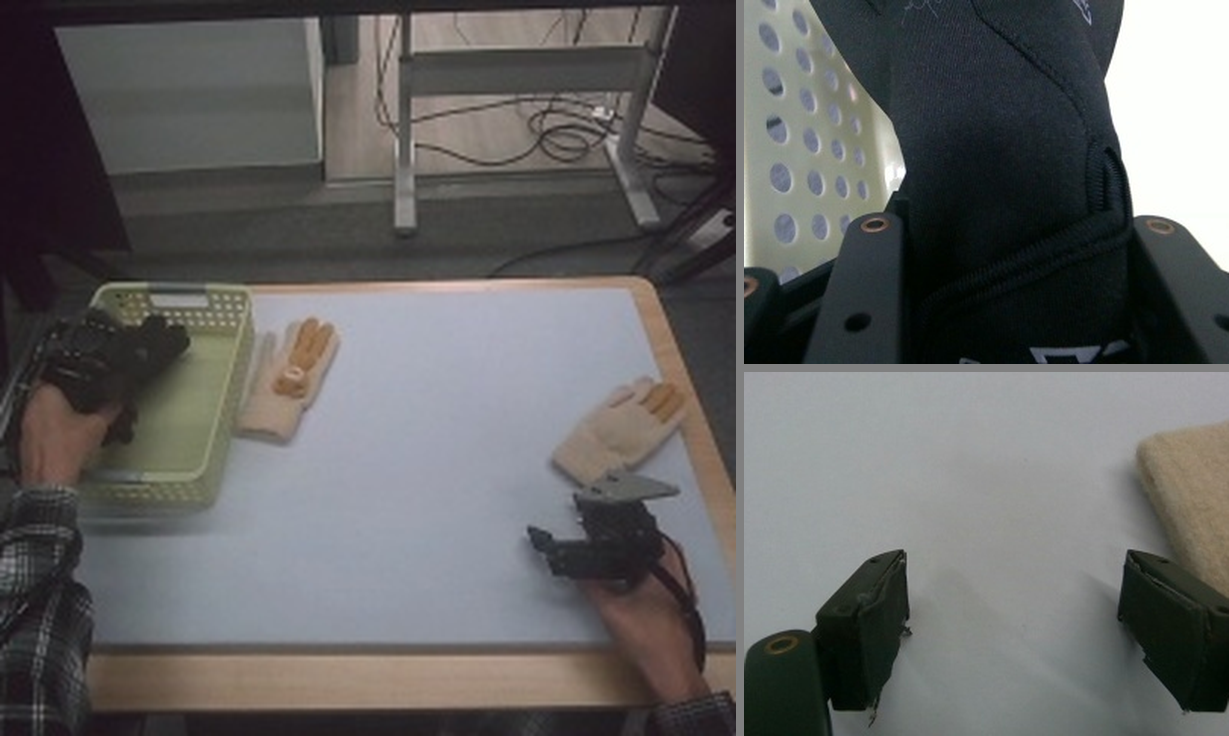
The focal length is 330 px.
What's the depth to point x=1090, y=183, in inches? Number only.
2.7
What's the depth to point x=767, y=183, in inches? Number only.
3.4
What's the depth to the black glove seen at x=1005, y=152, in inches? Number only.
2.6
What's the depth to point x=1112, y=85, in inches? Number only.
5.6
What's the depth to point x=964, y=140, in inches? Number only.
2.6
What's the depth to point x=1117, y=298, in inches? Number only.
2.7
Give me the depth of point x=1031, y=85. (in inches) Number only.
2.6
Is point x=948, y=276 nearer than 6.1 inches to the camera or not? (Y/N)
Y.
